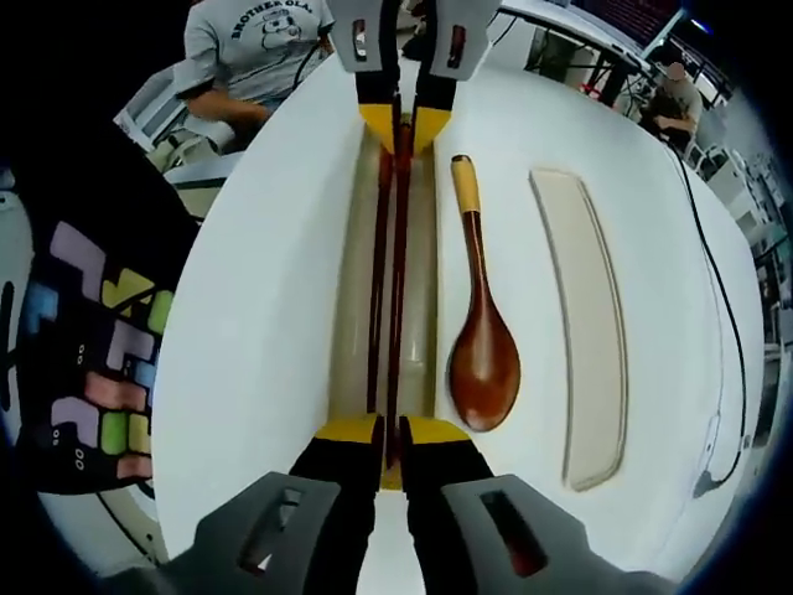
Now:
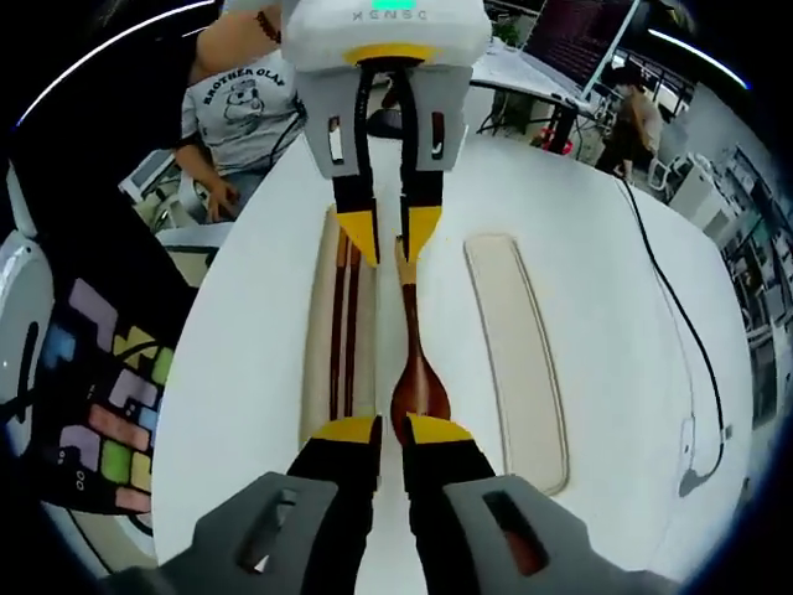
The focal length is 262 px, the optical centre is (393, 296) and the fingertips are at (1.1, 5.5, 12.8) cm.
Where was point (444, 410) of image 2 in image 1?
[513, 369]
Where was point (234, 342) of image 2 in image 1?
[243, 282]
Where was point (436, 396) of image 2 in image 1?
[503, 352]
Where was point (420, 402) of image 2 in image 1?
[483, 360]
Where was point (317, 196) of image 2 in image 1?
[349, 111]
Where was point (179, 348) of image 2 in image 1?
[178, 292]
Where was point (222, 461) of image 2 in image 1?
[229, 433]
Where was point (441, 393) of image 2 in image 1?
[509, 348]
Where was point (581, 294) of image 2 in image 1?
[646, 251]
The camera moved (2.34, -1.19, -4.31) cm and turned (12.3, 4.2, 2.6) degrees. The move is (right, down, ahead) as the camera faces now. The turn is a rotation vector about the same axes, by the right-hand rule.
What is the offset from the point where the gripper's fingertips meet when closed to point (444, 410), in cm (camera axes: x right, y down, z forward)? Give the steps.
Match in image 1: (513, 369)
Lens distortion: too large to triangulate
Depth ≈ 16.2 cm
Right of the camera ≈ 3.4 cm
Down from the camera ≈ 7.6 cm
From the fingertips = (right, down, depth) − fingertips = (3.4, 7.6, 16.2) − (1.1, 5.5, 12.8) = (2.3, 2.1, 3.4) cm
Between the fingers? no
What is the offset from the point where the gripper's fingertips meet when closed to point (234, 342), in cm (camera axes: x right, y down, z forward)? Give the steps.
Match in image 1: (243, 282)
Lens distortion: too large to triangulate
Depth ≈ 19.0 cm
Right of the camera ≈ -13.5 cm
Down from the camera ≈ 3.9 cm
From the fingertips = (right, down, depth) − fingertips = (-13.5, 3.9, 19.0) − (1.1, 5.5, 12.8) = (-14.6, -1.6, 6.2) cm
Between the fingers? no
